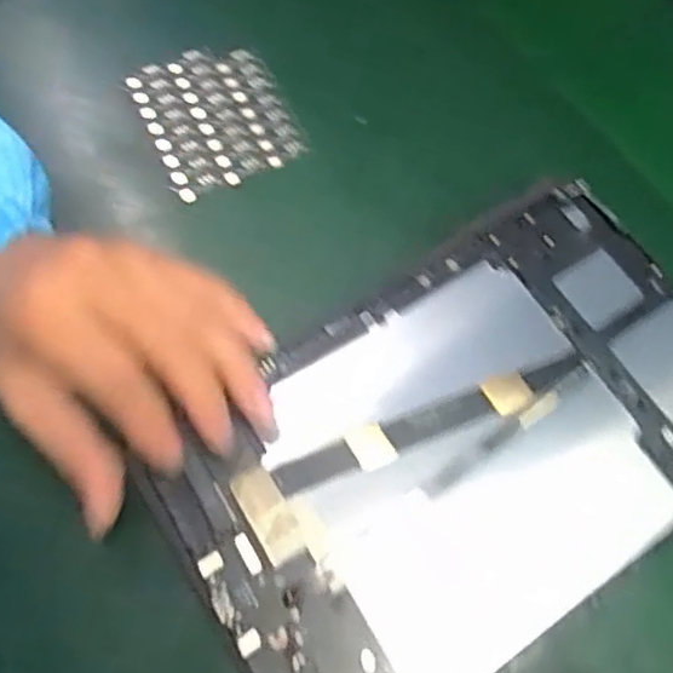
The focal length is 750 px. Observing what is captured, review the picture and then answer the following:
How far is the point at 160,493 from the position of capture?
0.30 m

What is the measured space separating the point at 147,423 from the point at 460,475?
0.12 meters

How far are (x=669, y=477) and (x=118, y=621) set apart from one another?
0.23 meters

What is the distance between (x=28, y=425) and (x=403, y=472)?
14.6 centimetres

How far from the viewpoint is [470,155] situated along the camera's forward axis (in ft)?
1.34

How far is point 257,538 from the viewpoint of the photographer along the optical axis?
29.8cm

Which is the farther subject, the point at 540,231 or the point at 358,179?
the point at 358,179

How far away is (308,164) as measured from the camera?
420mm

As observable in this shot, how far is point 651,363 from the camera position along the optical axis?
32.4cm

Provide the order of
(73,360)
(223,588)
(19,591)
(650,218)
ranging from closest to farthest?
(73,360)
(223,588)
(19,591)
(650,218)

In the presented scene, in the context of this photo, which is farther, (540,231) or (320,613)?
(540,231)

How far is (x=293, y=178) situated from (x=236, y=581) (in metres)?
0.22

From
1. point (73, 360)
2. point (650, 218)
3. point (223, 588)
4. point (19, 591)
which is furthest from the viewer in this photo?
point (650, 218)

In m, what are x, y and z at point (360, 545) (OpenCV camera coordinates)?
(0.009, 0.079, 0.298)

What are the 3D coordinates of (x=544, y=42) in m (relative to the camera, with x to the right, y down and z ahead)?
(0.123, -0.173, 0.423)

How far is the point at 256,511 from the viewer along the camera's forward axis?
0.30 meters

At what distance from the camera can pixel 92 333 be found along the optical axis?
0.27 meters

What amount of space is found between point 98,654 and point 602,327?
251mm

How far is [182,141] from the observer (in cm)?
39.6

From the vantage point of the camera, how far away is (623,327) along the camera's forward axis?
0.33m

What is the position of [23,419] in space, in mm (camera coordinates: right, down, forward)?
(-118, 30, 292)

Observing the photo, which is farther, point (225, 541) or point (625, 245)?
point (625, 245)

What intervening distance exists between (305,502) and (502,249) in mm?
143
